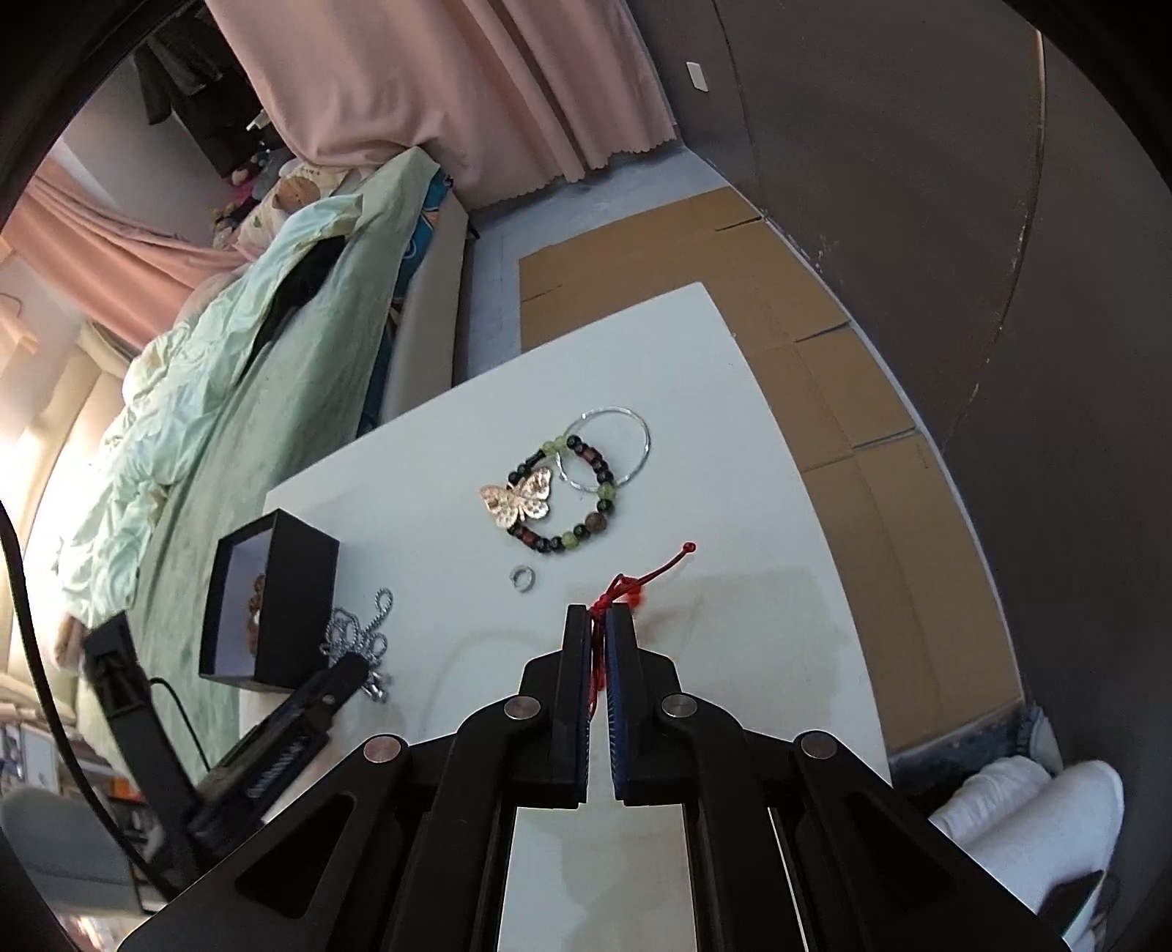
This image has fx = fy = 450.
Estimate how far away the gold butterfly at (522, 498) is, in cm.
25.3
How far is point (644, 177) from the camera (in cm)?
120.8
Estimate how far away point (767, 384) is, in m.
0.718
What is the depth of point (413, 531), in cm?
26.9
